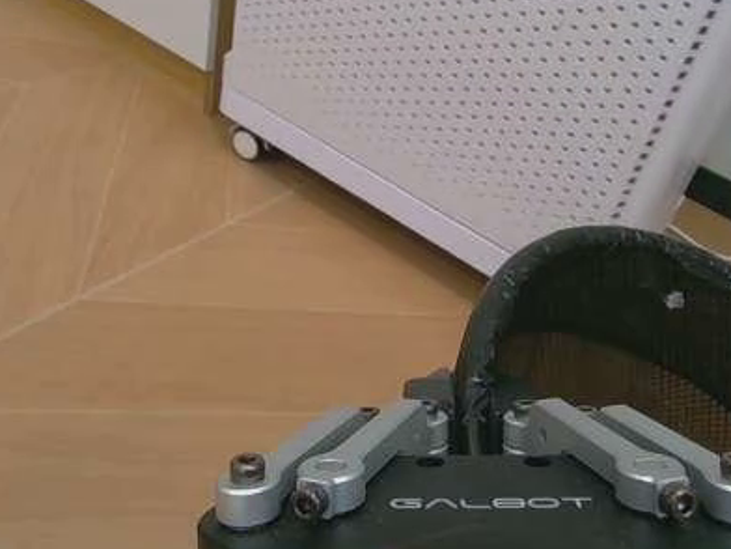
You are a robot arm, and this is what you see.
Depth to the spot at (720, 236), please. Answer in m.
0.905 m.

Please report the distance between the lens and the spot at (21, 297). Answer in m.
0.607 m.

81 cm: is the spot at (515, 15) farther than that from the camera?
Nope.

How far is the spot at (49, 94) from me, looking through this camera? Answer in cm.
84.1 cm.

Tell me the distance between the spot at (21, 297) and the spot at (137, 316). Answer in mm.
102 mm.

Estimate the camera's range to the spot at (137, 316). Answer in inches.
24.2 in.

